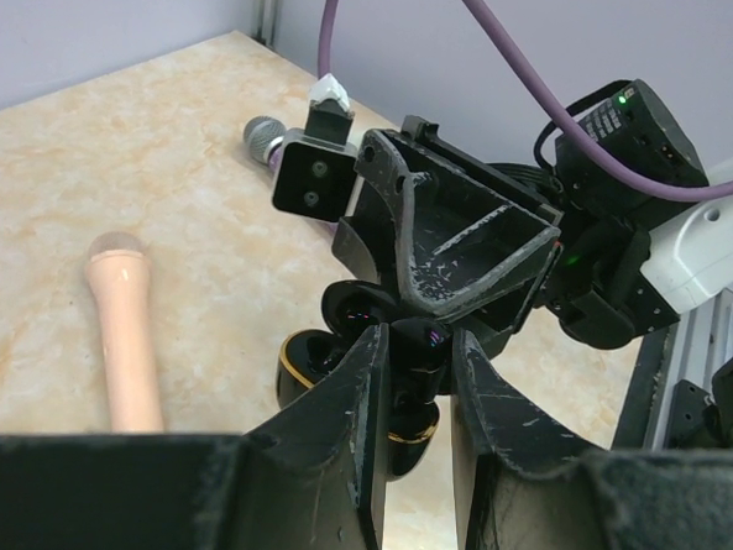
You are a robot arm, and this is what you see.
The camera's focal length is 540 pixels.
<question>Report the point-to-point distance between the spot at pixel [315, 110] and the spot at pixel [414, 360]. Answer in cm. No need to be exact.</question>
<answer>18</answer>
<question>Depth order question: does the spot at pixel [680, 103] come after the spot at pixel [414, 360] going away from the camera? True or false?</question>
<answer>true</answer>
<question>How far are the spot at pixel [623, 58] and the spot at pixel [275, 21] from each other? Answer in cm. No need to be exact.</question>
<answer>53</answer>
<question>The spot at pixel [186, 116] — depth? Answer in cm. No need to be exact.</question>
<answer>66</answer>
